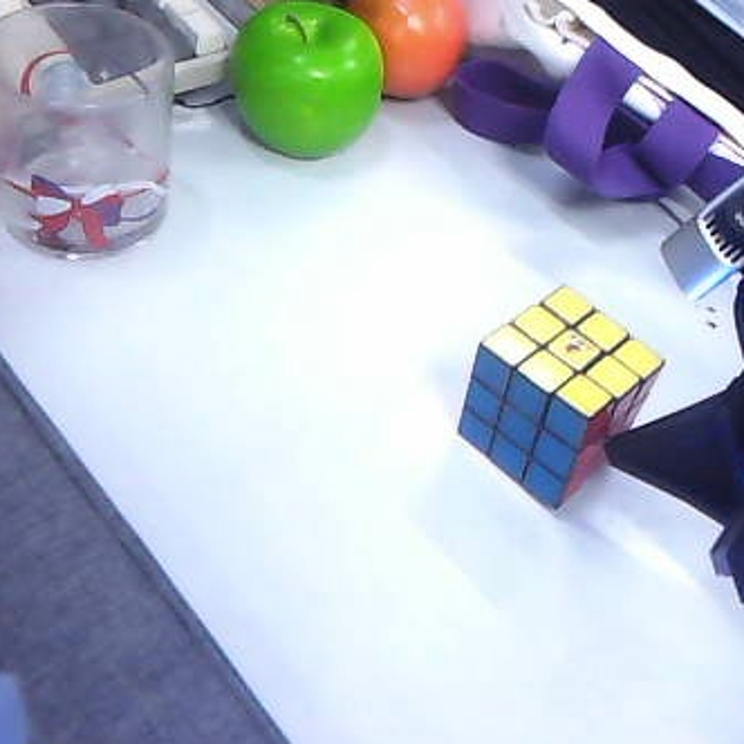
The side offset from the fingertips to the cube near x=559, y=393 works out to 0.030 metres right.
Projected onto the approach axis, the distance from the fingertips to the cube near x=559, y=393 comes to 0.261 metres.
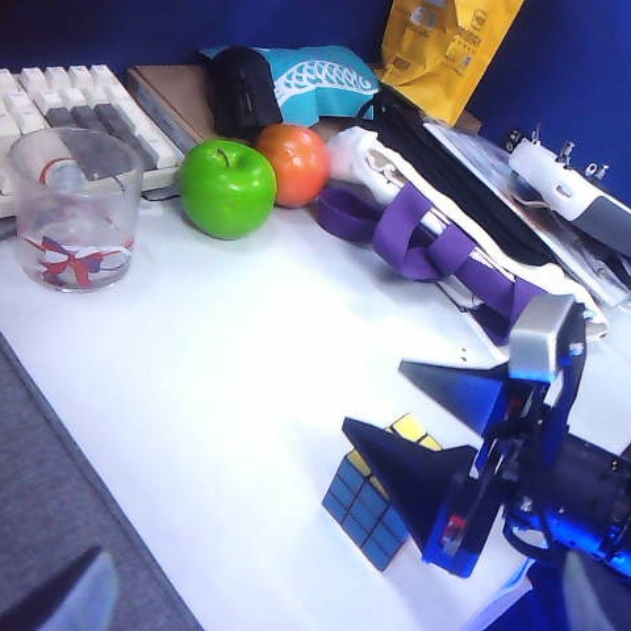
The side offset from the fingertips to the green apple near x=228, y=189 works out to 0.128 metres left.
Projected onto the approach axis, the distance from the fingertips to the green apple near x=228, y=189 comes to 0.404 metres.
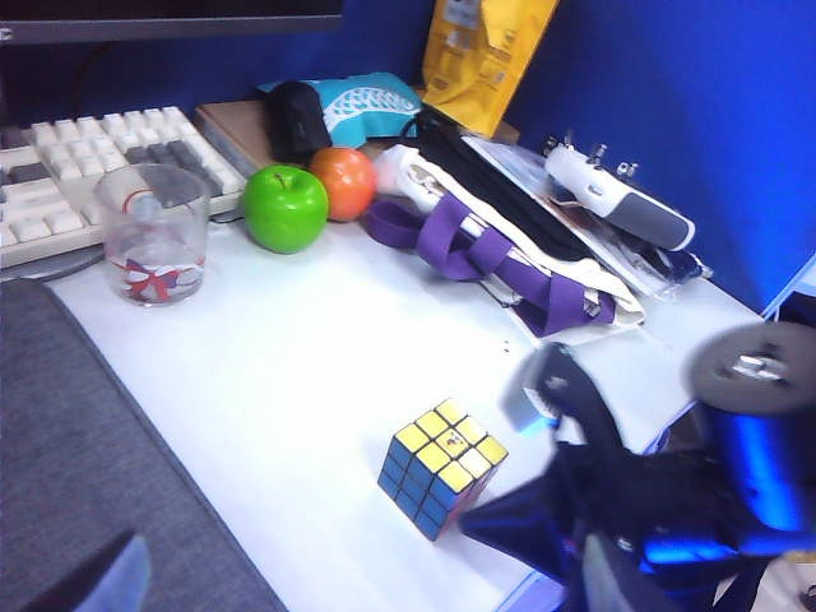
The side offset from the fingertips to the cube near x=440, y=466 works out to 0.021 metres right.
Projected onto the approach axis, the distance from the fingertips to the cube near x=440, y=466 comes to 0.203 metres.
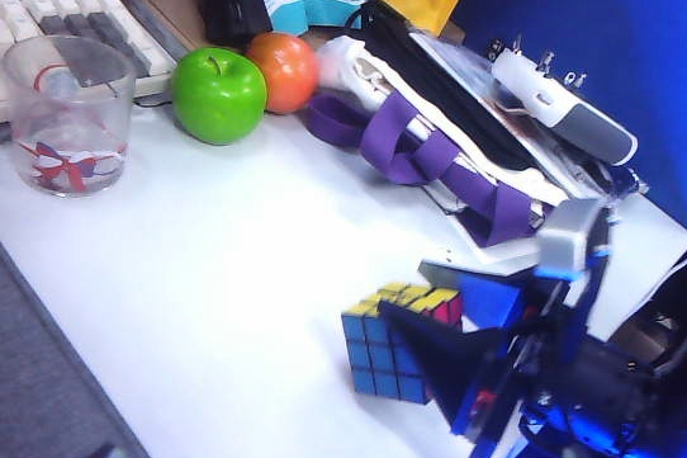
The side offset from the fingertips to the green apple near x=217, y=95 works out to 0.142 metres left.
Projected onto the approach axis, the distance from the fingertips to the green apple near x=217, y=95 comes to 0.401 metres.
